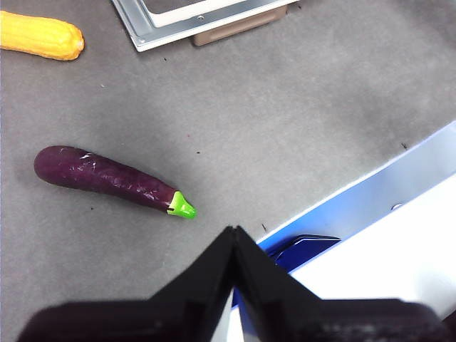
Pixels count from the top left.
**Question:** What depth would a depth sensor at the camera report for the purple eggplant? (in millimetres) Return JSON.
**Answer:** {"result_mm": 317}

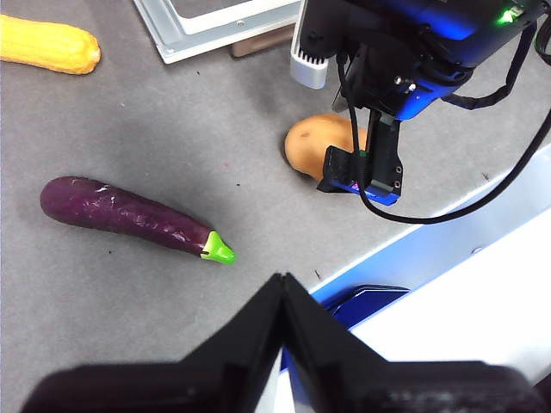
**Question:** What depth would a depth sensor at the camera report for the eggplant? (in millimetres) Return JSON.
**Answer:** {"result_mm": 319}

